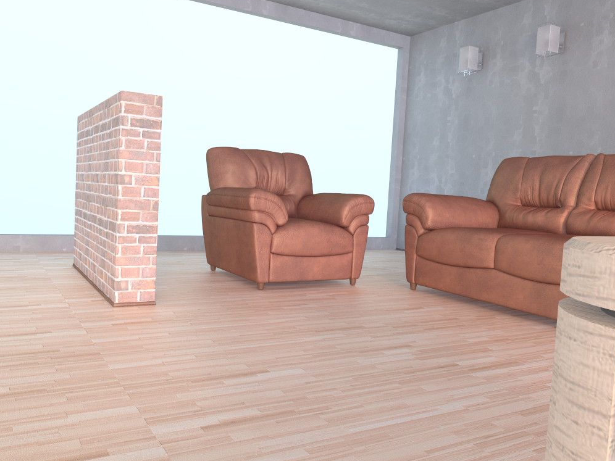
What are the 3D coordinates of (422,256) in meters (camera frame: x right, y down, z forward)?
(0.75, 0.17, 3.57)

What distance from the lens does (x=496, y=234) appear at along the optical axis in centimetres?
312

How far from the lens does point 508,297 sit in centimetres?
299

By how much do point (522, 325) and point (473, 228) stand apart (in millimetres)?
725

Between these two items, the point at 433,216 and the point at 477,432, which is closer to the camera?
the point at 477,432

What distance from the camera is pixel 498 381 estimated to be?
191cm

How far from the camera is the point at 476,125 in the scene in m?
5.45

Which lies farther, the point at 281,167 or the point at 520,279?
the point at 281,167

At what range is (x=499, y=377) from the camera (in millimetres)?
1956

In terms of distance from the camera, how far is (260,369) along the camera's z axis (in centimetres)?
189

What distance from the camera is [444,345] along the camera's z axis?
233cm

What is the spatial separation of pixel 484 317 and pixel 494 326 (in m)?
0.21

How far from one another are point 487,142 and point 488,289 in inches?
103

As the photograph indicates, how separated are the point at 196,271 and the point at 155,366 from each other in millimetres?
2149

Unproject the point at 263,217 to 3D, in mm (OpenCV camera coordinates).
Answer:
(-267, -78, 3306)

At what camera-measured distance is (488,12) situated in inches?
210

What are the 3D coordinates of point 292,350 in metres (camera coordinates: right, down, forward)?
(-0.06, 0.47, 2.13)

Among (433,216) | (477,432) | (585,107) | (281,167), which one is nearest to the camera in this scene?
(477,432)

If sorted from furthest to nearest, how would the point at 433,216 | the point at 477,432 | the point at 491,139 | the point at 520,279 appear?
the point at 491,139 > the point at 433,216 > the point at 520,279 > the point at 477,432

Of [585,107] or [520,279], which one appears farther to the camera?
[585,107]

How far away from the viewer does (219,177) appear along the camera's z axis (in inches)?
153

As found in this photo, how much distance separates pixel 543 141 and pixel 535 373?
3305 millimetres

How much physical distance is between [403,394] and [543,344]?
1.04 metres
